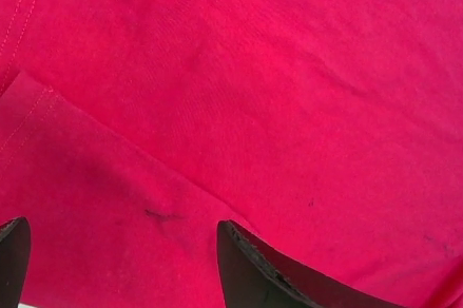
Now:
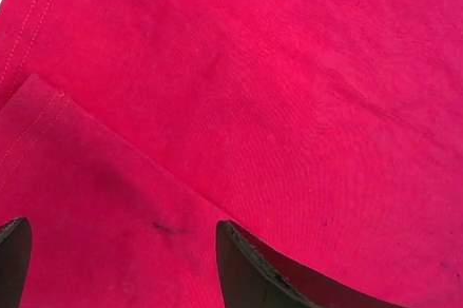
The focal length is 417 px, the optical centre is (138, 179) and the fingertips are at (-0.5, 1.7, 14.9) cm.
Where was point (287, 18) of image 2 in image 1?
[266, 6]
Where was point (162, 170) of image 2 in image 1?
[152, 159]
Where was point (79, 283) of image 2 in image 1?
[75, 272]
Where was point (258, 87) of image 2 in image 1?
[241, 74]
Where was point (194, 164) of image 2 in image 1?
[182, 151]
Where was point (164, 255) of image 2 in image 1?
[157, 241]
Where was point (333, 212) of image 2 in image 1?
[318, 192]
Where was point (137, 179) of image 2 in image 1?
[128, 169]
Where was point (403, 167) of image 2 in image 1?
[384, 145]
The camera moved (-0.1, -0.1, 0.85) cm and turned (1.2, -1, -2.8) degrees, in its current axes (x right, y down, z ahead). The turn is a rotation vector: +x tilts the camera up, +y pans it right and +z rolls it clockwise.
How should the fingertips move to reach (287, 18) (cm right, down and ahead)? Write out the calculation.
In image 1: (266, 6)
Lens distortion: small
With the camera's turn undone = (266, 6) rotated by (-1.2, 1, 2.8) degrees = (281, 22)
Shift in x = 281 - 287 = -6 px, too small to triangulate
Depth by eye ≈ 24.3 cm
Right of the camera ≈ 8.8 cm
Down from the camera ≈ -9.5 cm
Offset = (right, down, depth) - fingertips = (8.8, -9.5, 24.3) - (-0.5, 1.7, 14.9) = (9.3, -11.2, 9.4) cm
If I closed now, would that point be between the fingertips? no
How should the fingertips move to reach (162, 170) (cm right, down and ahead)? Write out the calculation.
In image 1: (152, 159)
Lens distortion: small
With the camera's turn undone = (152, 159) rotated by (-1.2, 1, 2.8) degrees = (160, 169)
Shift in x = 160 - 162 = -2 px, too small to triangulate
Depth by eye ≈ 23.7 cm
Right of the camera = (x - centre x) · depth / focal length = (162 - 138) · 23.7 / 417 = 1.4 cm
Down from the camera = (y - centre y) · depth / focal length = (170 - 179) · 23.7 / 417 = -0.5 cm
Offset = (right, down, depth) - fingertips = (1.4, -0.5, 23.7) - (-0.5, 1.7, 14.9) = (1.9, -2.2, 8.8) cm
If I closed now, would that point be between the fingertips? no
